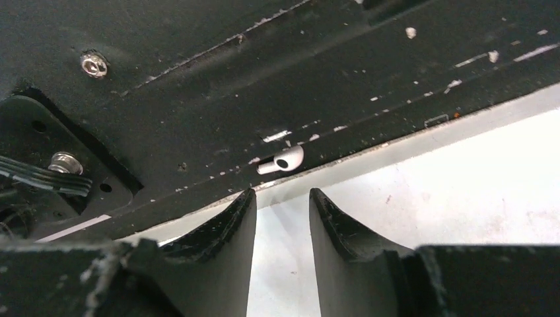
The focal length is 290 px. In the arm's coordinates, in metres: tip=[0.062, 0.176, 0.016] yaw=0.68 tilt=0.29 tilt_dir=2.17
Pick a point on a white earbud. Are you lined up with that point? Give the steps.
White earbud: pixel (284, 160)
Spot straight below the gripper: (280, 171)
Gap right in the picture: about 0.003 m
Gap up in the picture: about 0.008 m
Picture right, in the arm's axes = (cos(yaw), sin(yaw)) = (cos(0.68), sin(0.68)) = (0.778, 0.629)
Picture up, in the arm's axes = (-sin(yaw), cos(yaw)) = (-0.629, 0.778)
Move = gap right * picture right + gap up * picture up = 0.003 * (0.778, 0.629) + 0.008 * (-0.629, 0.778) = (-0.003, 0.008) m
Goal = tip + move = (0.062, 0.176) + (-0.003, 0.008) = (0.059, 0.184) m
Length of the move = sqrt((-0.003)^2 + 0.008^2) = 0.009 m
Lined up (within 0.02 m)? 0.009 < 0.02, so yes
